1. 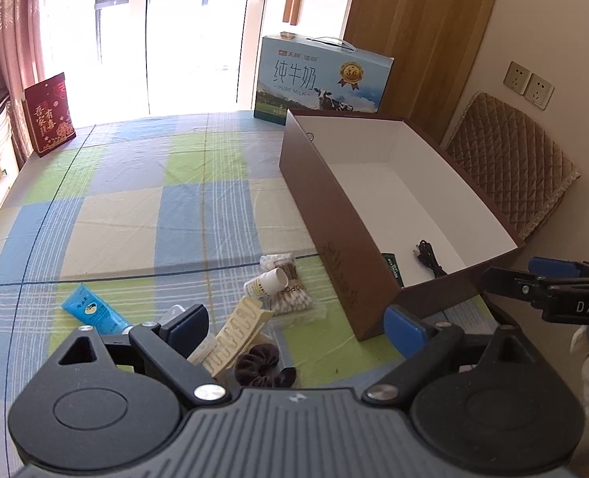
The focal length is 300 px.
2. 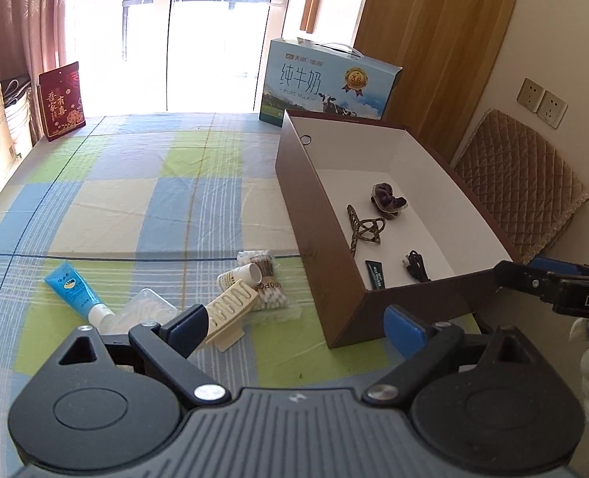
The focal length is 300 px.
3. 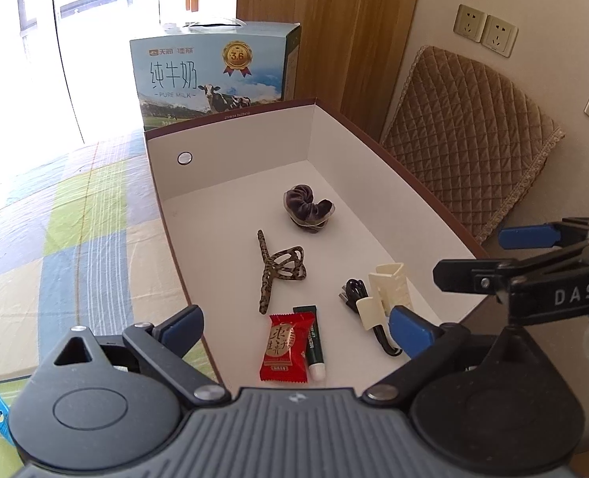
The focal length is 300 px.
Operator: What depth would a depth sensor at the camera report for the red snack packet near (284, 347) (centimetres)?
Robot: About 25.6 cm
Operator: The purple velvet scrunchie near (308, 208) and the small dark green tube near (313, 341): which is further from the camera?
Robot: The purple velvet scrunchie
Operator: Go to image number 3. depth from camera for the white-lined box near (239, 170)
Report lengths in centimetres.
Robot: About 42.8 cm
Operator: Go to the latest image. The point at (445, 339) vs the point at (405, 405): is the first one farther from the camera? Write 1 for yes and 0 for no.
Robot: 1
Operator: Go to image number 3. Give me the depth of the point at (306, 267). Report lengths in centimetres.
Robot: About 35.3 cm
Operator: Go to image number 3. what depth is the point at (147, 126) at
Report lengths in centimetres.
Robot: About 49.4 cm
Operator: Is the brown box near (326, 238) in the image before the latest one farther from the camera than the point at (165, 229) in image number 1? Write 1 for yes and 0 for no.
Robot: 0
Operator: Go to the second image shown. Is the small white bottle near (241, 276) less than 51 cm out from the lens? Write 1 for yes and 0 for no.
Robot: 1
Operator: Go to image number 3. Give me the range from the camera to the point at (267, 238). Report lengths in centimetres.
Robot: About 37.5 cm
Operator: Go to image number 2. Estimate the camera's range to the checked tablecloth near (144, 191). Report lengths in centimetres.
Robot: About 43.6 cm
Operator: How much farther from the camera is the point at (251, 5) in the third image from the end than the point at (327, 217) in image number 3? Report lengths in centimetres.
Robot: 83.6 cm
